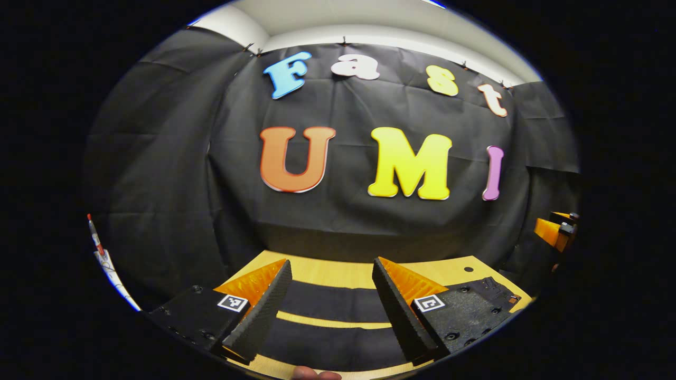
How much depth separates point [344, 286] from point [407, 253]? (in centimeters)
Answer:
Depth difference is 15.3 cm.
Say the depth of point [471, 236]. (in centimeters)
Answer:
About 58.6 cm.
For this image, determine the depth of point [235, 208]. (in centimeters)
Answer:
About 64.0 cm.
